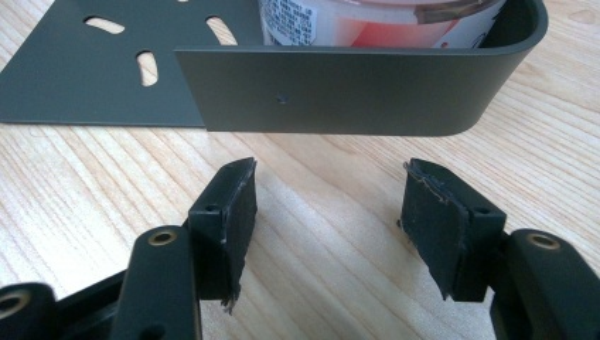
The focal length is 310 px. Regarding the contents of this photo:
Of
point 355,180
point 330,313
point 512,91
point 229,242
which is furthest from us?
point 512,91

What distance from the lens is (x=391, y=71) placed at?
0.097m

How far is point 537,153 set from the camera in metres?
0.122

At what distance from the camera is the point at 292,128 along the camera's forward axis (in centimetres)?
12.4

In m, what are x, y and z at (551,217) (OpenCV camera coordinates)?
(0.090, 0.017, 0.109)

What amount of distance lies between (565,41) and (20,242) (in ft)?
0.830

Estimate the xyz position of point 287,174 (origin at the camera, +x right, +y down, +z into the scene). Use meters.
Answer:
(-0.004, 0.002, 0.118)

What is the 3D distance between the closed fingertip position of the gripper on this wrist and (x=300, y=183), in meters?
0.009

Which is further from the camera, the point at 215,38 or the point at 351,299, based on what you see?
the point at 215,38

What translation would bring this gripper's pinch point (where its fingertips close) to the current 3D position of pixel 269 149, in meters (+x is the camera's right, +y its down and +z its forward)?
(-0.021, -0.015, 0.011)

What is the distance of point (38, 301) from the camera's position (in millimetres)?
49

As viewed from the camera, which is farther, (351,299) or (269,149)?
(269,149)

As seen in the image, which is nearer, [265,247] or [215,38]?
[265,247]

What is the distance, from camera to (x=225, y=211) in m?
0.066

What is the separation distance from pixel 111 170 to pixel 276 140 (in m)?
0.065

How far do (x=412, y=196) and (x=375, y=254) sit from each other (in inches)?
1.07

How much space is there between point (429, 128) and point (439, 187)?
55 millimetres

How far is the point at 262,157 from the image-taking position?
12.1 centimetres

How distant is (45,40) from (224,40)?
91 millimetres

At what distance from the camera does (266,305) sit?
0.311 feet

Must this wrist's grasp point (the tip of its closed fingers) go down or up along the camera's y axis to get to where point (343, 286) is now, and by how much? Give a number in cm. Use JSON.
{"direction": "down", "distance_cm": 3.1}

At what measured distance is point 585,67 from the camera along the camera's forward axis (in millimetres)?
146

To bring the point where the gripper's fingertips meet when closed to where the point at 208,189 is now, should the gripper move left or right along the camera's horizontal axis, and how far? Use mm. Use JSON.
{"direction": "left", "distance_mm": 31}

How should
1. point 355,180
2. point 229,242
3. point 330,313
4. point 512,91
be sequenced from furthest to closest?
1. point 512,91
2. point 355,180
3. point 330,313
4. point 229,242

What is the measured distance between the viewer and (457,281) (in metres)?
0.067

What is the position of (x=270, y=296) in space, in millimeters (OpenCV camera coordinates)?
(-9, 40, 96)

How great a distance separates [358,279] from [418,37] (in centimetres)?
7.7
